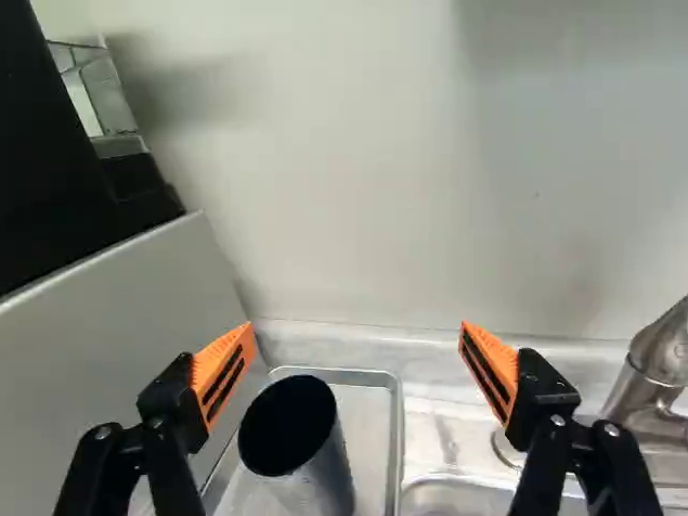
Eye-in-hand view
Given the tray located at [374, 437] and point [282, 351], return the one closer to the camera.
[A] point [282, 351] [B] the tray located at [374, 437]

B

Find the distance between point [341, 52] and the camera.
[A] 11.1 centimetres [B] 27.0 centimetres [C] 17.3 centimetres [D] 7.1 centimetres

B

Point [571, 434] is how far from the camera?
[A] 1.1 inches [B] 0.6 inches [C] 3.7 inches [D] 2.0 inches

C

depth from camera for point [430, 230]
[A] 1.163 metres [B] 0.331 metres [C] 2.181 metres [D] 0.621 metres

B

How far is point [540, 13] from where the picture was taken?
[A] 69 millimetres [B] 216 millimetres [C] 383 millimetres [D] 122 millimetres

B

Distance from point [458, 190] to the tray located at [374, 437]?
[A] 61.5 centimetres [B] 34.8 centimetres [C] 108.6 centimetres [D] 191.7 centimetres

B

